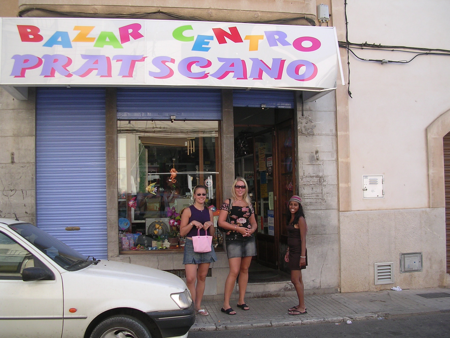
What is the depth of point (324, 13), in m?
7.34
